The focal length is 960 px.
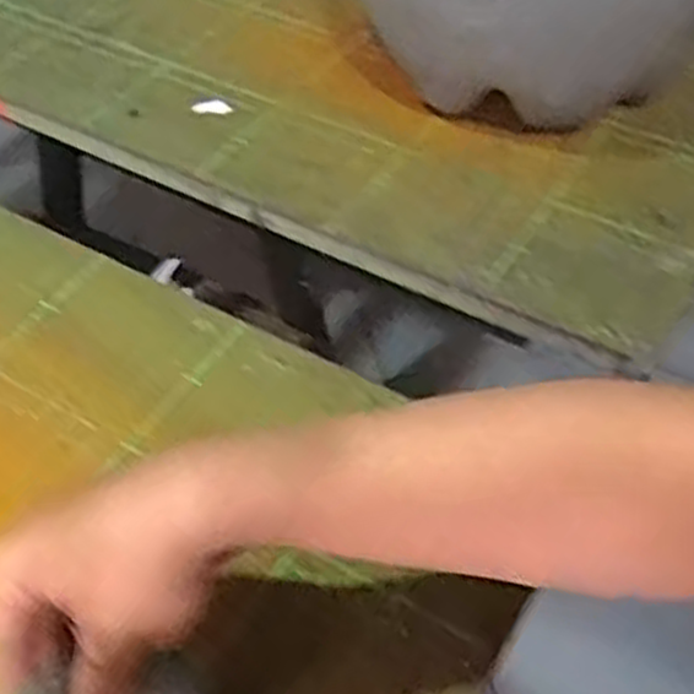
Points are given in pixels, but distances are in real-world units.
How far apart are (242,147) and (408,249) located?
0.477ft

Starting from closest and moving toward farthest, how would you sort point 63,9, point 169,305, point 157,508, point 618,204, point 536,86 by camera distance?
point 157,508
point 169,305
point 618,204
point 536,86
point 63,9

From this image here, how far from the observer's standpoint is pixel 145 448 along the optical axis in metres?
0.473

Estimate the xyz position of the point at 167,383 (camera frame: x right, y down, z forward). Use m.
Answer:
(-0.093, 0.019, 0.499)

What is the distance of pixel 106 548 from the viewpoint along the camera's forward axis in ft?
1.047

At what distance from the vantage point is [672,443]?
328mm

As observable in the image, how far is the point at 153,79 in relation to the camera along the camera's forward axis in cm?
68.9

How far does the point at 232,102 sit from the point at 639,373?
1.106 feet

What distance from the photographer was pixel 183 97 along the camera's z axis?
2.213ft

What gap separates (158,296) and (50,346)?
0.065 metres

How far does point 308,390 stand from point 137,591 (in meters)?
0.187

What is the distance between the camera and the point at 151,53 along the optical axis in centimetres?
71.3

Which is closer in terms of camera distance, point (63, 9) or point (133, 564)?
point (133, 564)

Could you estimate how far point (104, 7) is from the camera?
744mm

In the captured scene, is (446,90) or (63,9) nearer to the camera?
(446,90)

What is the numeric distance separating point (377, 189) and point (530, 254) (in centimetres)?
10.6

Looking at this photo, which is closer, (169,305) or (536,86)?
(169,305)

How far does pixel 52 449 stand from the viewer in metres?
0.472

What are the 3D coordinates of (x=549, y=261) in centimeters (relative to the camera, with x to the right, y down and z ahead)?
(11.9, -5.0, 56.5)

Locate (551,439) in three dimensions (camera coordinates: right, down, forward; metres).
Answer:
(0.070, 0.031, 0.329)

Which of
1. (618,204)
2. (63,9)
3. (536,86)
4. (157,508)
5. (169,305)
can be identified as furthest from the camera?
(63,9)

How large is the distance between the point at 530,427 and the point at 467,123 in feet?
1.199

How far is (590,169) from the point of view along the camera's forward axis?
2.024 ft
